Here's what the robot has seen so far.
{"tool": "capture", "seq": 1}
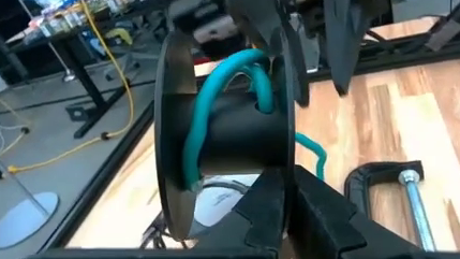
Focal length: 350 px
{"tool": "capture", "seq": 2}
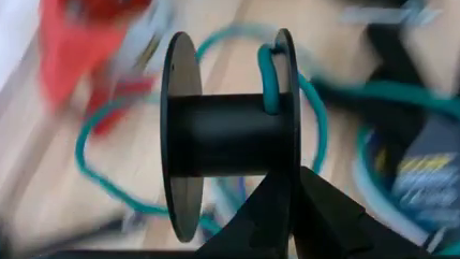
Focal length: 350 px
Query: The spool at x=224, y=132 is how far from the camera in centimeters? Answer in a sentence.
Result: In this image, the depth of the spool at x=224, y=132 is roughly 10.6 cm.
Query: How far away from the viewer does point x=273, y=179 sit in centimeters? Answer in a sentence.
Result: Looking through the camera, point x=273, y=179 is about 9.3 cm away.
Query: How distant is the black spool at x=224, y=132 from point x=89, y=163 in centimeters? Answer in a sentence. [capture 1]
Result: The distance from point x=89, y=163 to the black spool at x=224, y=132 is 251.2 cm.
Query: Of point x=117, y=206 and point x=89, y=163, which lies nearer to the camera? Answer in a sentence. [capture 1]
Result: The nearer to the camera, of point x=117, y=206 and point x=89, y=163, is point x=117, y=206.
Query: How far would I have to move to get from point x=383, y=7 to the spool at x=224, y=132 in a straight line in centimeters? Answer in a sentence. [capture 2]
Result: The distance from point x=383, y=7 to the spool at x=224, y=132 is 23.7 cm.
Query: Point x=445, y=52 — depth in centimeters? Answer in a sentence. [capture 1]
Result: The z-distance from the camera to point x=445, y=52 is 51.4 cm.
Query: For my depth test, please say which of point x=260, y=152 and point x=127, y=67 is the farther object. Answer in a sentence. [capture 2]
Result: Out of point x=260, y=152 and point x=127, y=67, the one further from the camera is point x=127, y=67.
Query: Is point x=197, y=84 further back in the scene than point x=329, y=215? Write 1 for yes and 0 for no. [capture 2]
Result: 1
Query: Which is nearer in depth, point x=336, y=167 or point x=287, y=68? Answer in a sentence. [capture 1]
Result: Of the two, point x=336, y=167 and point x=287, y=68, the one nearest the camera is point x=287, y=68.
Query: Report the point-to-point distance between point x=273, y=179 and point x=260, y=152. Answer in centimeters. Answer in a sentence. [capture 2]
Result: The real-world distance between point x=273, y=179 and point x=260, y=152 is approximately 1.5 cm.
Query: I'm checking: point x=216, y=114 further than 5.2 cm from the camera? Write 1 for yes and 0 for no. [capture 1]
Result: 1
